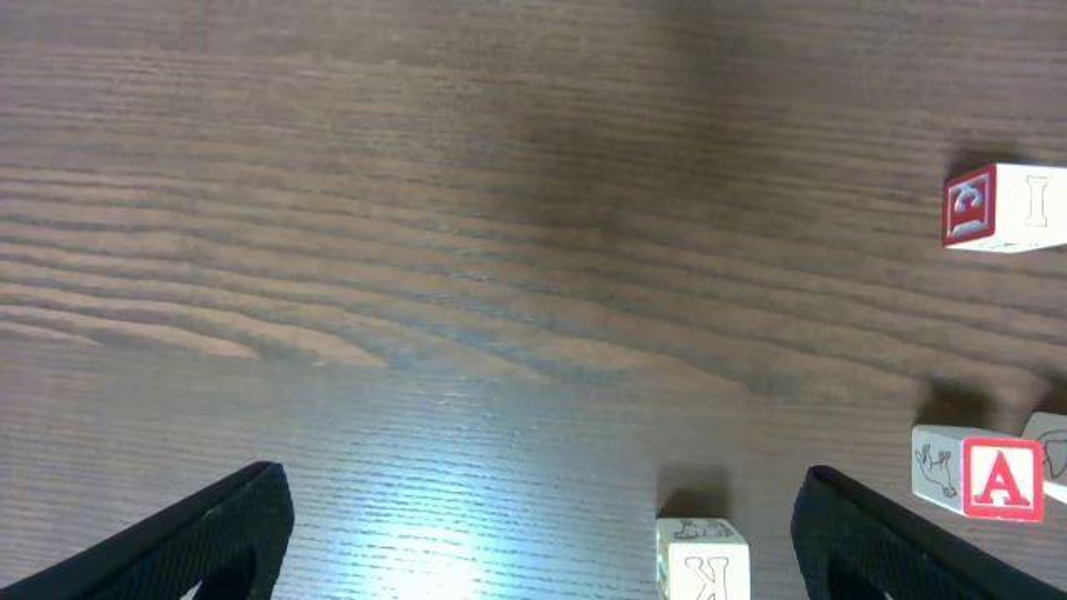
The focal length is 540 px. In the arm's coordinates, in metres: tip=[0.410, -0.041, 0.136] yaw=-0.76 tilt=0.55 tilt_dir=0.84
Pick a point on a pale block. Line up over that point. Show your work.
Pale block: pixel (702, 549)
Where the gripper would land: (540, 409)
Gap right in the image ≈ 0.062 m
Gap up in the image ≈ -0.048 m
Image right, in the arm's axes = (cos(yaw), sin(yaw)) = (cos(-0.76), sin(-0.76)) = (0.725, -0.689)
Image up, in the arm's axes = (-sin(yaw), cos(yaw)) = (0.689, 0.725)
Move = gap right × image right + gap up × image up = 0.062 × (0.725, -0.689) + (-0.048) × (0.689, 0.725) = (0.012, -0.078) m
Target = tip + move = (0.410, -0.041) + (0.012, -0.078) = (0.422, -0.119) m
Distance to move = √(0.012² + (-0.078)²) = 0.079 m
Lined up before moving (within 0.02 m)? 0.079 ≥ 0.02, so no
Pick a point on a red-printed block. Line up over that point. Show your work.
Red-printed block: pixel (1002, 477)
Where the gripper would land: (540, 409)
Gap right in the image ≈ 0.175 m
Gap up in the image ≈ -0.020 m
Image right, in the arm's axes = (cos(yaw), sin(yaw)) = (cos(-0.76), sin(-0.76)) = (0.725, -0.689)
Image up, in the arm's axes = (-sin(yaw), cos(yaw)) = (0.689, 0.725)
Move = gap right × image right + gap up × image up = 0.175 × (0.725, -0.689) + (-0.020) × (0.689, 0.725) = (0.113, -0.135) m
Target = tip + move = (0.410, -0.041) + (0.113, -0.135) = (0.523, -0.176) m
Distance to move = √(0.113² + (-0.135)²) = 0.176 m
Lined up before moving (within 0.02 m)? 0.176 ≥ 0.02, so no
